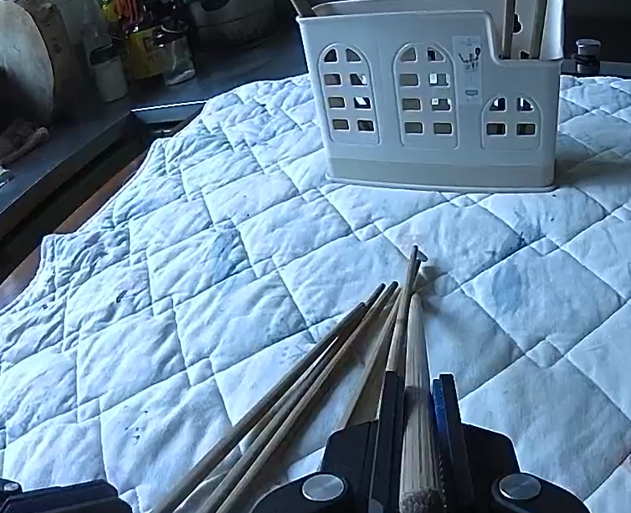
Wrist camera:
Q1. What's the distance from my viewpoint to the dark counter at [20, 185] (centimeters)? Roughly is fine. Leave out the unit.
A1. 71

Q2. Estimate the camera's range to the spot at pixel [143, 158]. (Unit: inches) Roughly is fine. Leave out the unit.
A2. 24

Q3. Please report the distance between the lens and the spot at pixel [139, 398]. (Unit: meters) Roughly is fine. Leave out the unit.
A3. 0.28

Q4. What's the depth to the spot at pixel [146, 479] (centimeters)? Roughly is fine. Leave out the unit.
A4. 24

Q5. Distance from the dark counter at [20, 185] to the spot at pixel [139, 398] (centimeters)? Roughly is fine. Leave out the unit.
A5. 59

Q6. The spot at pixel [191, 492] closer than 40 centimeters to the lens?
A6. yes

